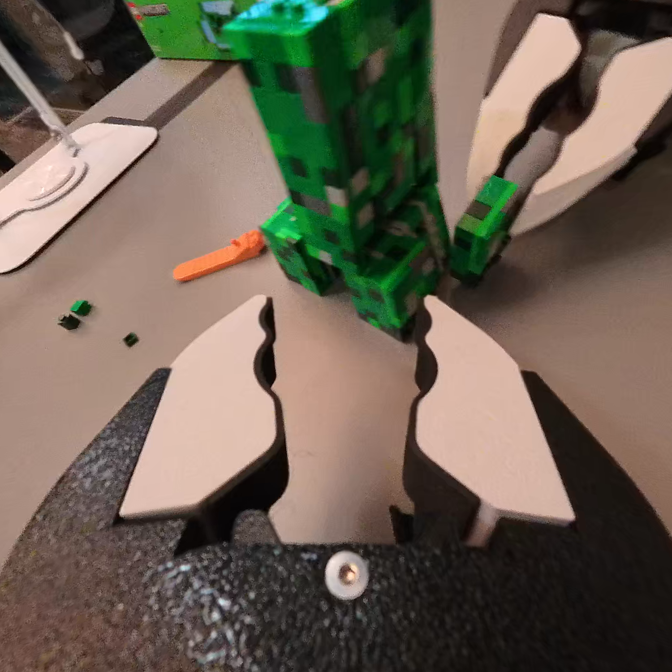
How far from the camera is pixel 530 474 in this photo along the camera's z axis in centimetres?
6.7

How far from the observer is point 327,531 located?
0.17m

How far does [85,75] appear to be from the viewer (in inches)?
109.69

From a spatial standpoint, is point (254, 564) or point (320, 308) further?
point (320, 308)

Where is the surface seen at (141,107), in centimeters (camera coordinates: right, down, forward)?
(-25.5, -30.1, 47.1)

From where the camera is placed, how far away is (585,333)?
0.583 feet

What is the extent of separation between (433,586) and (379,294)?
5.30 inches

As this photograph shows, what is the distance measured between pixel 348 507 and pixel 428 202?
15.3 centimetres

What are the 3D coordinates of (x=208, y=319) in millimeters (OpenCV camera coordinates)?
(-87, -12, 249)

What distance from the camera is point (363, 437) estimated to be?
0.594 feet

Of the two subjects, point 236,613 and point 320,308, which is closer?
point 236,613

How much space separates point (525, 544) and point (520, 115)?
7.21 inches

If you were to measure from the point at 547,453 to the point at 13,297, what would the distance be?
413mm

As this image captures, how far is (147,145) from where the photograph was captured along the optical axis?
39.9 centimetres

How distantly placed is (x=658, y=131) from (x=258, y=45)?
159 millimetres

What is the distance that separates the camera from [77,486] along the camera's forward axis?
0.217 feet

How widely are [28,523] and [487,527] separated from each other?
0.25 m

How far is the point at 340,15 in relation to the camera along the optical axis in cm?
9.5

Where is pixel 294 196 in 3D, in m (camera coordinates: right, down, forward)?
(-0.017, -0.059, 0.152)

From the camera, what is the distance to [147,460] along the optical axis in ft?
0.23
